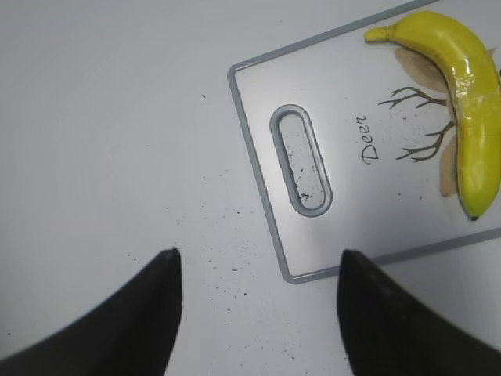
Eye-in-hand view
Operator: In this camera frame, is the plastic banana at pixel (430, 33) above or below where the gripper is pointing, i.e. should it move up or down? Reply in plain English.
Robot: To point right at the plastic banana at pixel (430, 33), the image-frame shift for the gripper is up.
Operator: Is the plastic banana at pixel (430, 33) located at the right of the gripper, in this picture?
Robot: Yes
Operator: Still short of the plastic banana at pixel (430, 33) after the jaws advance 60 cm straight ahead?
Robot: No
